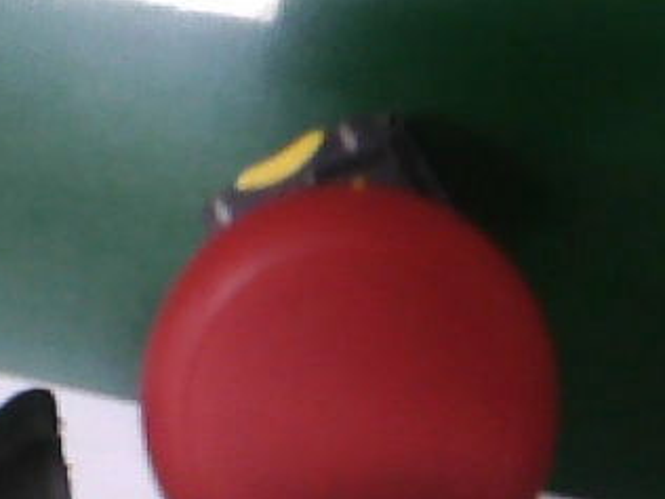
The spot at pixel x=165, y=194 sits 16.6cm from the camera.
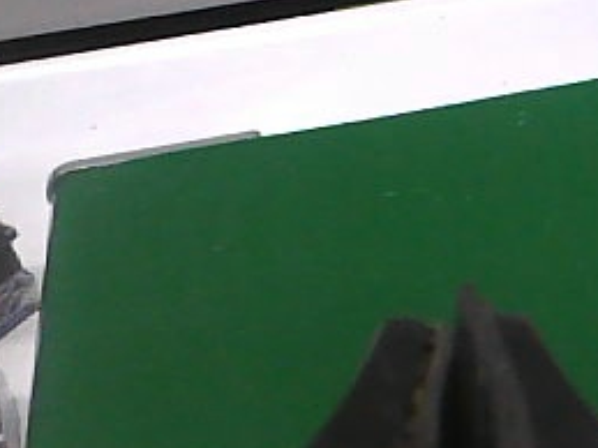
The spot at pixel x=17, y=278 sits 47.0cm from the camera.
